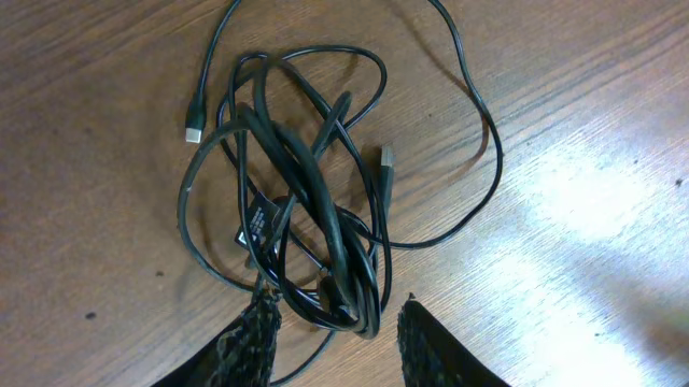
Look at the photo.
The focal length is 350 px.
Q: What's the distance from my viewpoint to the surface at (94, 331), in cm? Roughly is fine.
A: The camera is 21 cm from the surface at (94, 331).
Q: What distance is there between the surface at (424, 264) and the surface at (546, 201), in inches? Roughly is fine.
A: It's about 4 in.
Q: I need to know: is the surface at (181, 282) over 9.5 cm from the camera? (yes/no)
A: Yes
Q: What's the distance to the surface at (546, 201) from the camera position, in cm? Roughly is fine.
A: Depth: 26 cm.
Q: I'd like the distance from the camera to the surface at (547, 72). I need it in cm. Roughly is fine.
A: Its depth is about 24 cm.
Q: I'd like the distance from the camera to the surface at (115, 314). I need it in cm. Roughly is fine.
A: It's roughly 21 cm from the lens.
